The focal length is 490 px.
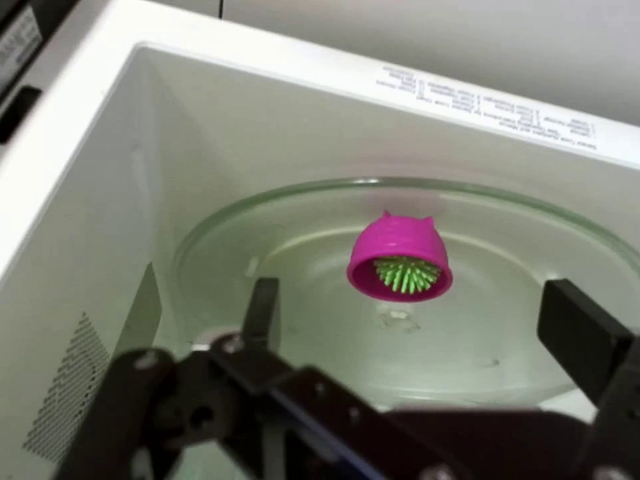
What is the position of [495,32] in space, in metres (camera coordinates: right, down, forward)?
(0.095, -0.112, 0.265)

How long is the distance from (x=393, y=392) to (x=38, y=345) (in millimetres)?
405

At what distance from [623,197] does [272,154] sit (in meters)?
0.201

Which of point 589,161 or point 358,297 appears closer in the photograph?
point 589,161

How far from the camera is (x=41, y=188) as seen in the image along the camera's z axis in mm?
187

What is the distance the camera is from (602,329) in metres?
0.126

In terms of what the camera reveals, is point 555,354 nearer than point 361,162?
Yes

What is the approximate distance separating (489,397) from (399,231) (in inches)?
12.96

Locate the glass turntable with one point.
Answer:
(593, 231)

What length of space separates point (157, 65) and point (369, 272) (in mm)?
164

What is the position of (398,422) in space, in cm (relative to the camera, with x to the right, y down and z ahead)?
(1.4, 3.2, 8.6)

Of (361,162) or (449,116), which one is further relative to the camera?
(361,162)

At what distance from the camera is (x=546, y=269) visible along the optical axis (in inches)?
12.78

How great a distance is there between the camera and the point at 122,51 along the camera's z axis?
0.231 metres

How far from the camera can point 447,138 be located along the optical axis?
0.857 feet

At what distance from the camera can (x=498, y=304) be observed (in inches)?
14.62

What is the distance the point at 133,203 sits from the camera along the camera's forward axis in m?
0.294

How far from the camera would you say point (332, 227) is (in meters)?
0.319
